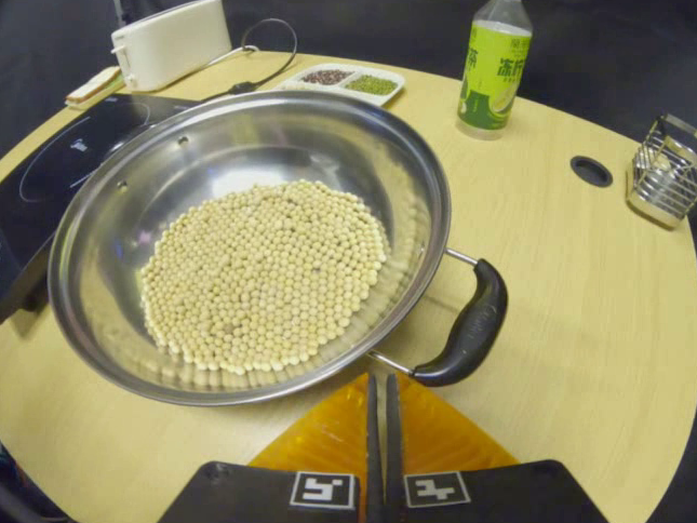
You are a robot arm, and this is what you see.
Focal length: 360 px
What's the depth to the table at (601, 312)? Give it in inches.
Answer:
8.7
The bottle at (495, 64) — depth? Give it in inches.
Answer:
10.7
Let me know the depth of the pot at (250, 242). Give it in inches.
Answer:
9.9
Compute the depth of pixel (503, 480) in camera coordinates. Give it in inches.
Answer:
2.5
